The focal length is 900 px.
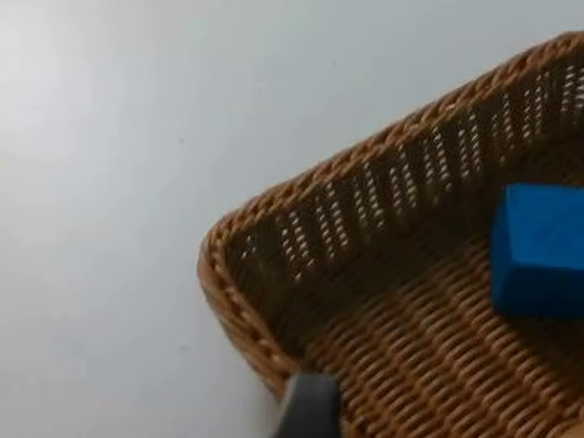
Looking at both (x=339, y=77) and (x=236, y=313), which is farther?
(x=339, y=77)

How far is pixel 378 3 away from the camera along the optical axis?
0.62 m

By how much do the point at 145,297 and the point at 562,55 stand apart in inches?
10.65

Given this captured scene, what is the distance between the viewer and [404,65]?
1.938ft

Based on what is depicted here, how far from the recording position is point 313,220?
463mm

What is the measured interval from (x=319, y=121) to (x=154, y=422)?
0.705 feet

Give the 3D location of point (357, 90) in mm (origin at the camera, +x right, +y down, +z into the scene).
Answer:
(42, -83, 577)

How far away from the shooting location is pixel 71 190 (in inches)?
20.85

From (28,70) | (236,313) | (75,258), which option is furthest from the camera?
(28,70)

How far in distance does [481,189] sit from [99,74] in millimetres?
254

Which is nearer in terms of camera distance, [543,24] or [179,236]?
[179,236]

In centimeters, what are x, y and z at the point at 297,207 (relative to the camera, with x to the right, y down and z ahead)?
(0.3, -0.6, 45.3)

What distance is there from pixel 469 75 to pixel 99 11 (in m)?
0.25

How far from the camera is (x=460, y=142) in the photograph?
1.640ft

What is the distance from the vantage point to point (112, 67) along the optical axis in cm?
58.5

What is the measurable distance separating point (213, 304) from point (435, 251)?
0.14 metres

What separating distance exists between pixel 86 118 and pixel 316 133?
0.471 feet

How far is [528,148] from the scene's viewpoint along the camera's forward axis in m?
0.54

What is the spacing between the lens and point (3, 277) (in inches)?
19.53

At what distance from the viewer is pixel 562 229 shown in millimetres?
443

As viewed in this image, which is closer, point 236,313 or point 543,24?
point 236,313

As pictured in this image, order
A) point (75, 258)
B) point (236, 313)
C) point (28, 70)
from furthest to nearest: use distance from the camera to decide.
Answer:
point (28, 70)
point (75, 258)
point (236, 313)

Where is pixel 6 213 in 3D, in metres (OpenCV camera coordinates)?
(-0.164, -0.003, 0.520)
